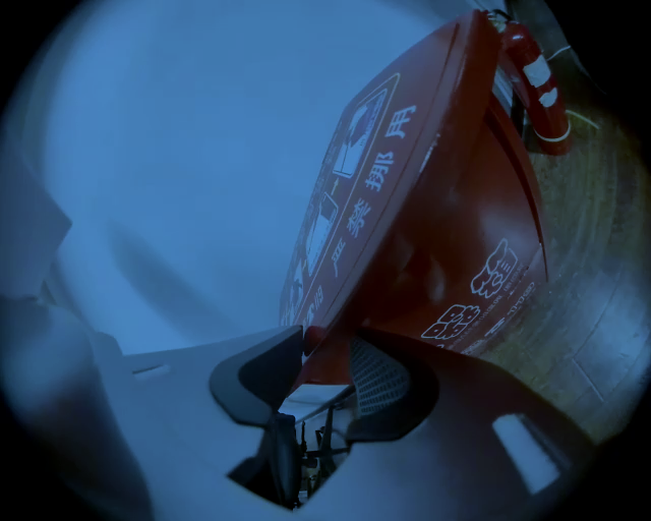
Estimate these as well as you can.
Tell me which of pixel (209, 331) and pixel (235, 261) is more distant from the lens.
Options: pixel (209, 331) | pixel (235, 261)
pixel (209, 331)
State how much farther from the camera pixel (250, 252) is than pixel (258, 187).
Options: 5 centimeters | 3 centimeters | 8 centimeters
5 centimeters
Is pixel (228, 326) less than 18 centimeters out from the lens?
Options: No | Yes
No
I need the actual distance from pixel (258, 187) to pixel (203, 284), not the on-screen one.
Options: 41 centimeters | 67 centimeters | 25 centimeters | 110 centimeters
25 centimeters
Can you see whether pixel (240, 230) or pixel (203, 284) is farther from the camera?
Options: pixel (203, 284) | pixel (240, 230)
pixel (203, 284)
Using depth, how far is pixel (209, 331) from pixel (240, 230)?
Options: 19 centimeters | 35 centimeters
35 centimeters
